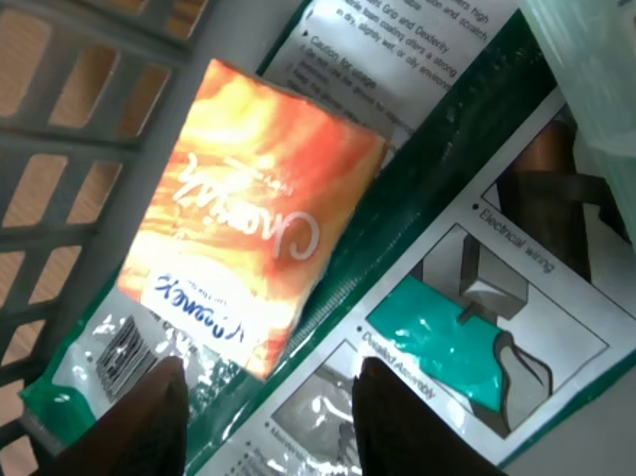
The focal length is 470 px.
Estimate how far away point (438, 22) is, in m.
0.13
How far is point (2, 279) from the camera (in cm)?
15.2
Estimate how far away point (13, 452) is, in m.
0.19
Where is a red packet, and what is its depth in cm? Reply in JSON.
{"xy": [273, 162], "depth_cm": 12.1}
